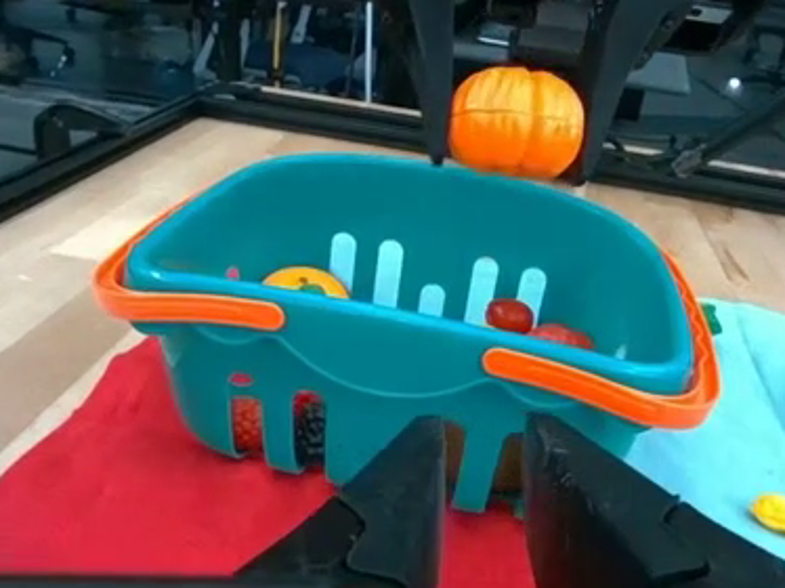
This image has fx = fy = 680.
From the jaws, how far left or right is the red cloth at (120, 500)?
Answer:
left 5.2 inches
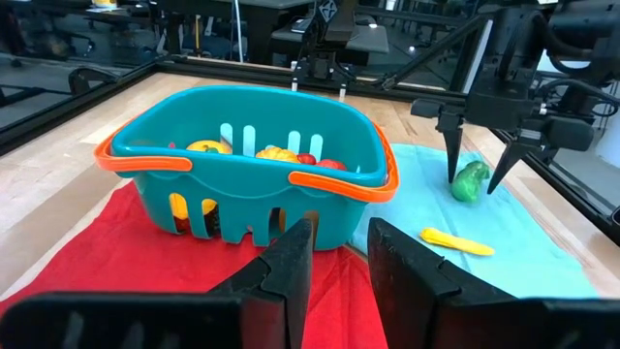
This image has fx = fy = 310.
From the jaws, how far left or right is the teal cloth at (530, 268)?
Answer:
right 7.9 inches
